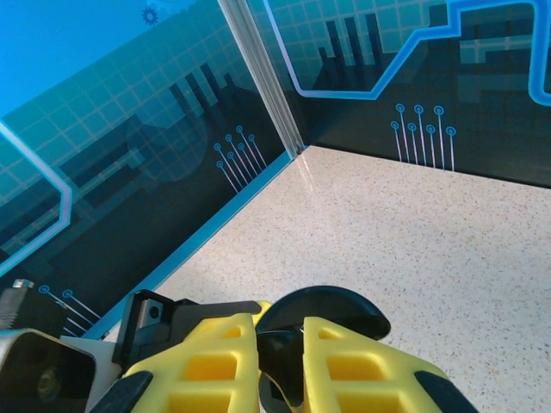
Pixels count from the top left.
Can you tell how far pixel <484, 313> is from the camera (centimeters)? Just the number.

43.0

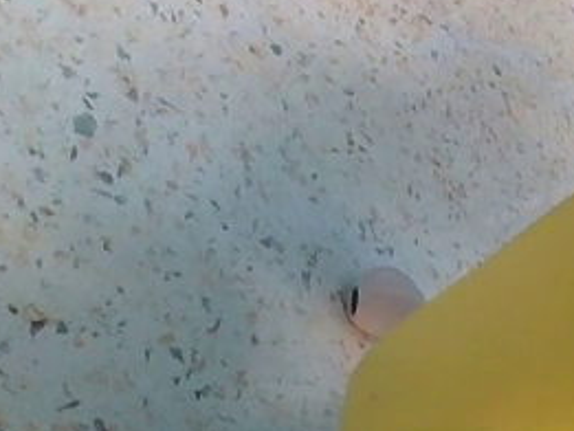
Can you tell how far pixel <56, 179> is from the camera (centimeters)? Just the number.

15.1

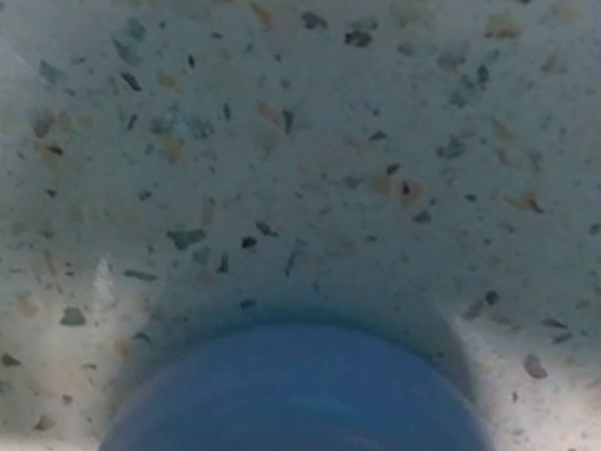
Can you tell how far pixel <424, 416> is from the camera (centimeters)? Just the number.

9.1

